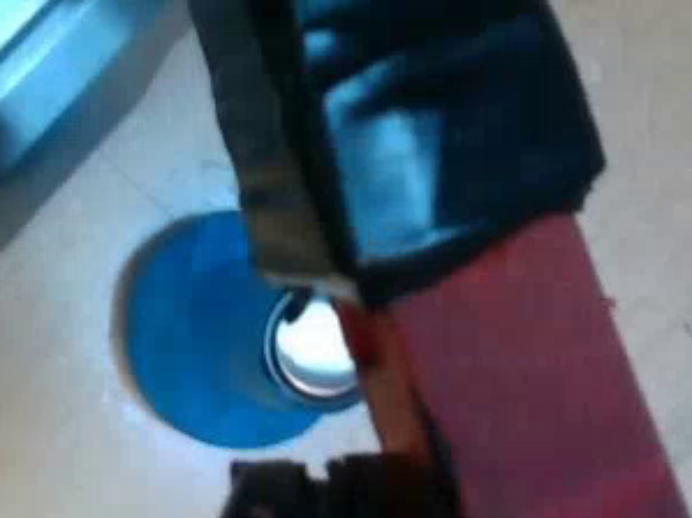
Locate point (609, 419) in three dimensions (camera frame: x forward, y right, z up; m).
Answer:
(0.115, 0.021, -0.013)

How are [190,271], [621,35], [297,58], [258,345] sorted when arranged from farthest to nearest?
[621,35], [190,271], [258,345], [297,58]

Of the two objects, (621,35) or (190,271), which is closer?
(190,271)

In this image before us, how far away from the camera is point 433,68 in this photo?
0.110m

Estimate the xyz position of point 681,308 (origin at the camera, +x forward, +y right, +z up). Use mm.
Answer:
(338, 80, -12)

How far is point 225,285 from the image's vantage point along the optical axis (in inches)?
10.86

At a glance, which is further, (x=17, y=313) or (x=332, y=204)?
(x=17, y=313)

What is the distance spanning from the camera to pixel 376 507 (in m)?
0.103

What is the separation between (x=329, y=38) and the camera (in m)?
0.108

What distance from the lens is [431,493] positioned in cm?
10.5

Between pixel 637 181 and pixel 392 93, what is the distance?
0.774 feet

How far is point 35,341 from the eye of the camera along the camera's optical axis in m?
0.291

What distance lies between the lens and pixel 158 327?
0.936ft

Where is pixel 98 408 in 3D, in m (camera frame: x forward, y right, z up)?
(0.295, -0.052, -0.032)

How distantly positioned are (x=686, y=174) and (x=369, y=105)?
0.803 ft

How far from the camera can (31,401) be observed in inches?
11.44

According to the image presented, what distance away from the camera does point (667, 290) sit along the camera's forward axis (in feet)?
1.107

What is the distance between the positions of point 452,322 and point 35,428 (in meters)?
0.197

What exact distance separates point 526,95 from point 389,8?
1.3cm

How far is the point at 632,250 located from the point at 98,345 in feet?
0.421

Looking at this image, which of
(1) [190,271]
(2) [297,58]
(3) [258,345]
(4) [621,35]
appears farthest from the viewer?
(4) [621,35]

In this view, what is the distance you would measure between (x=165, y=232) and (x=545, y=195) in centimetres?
19.5
